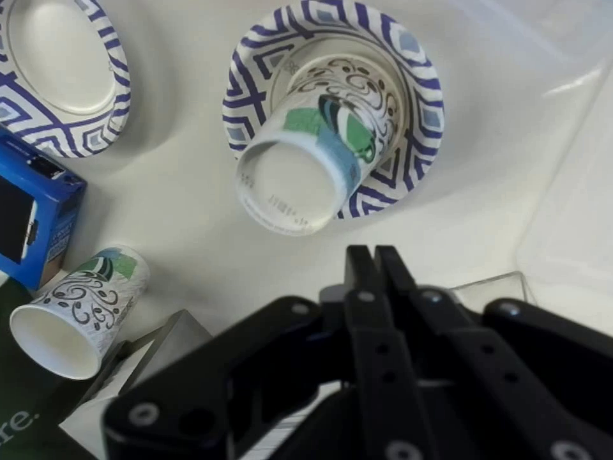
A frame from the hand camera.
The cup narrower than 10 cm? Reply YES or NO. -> YES
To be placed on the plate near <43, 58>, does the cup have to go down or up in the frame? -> up
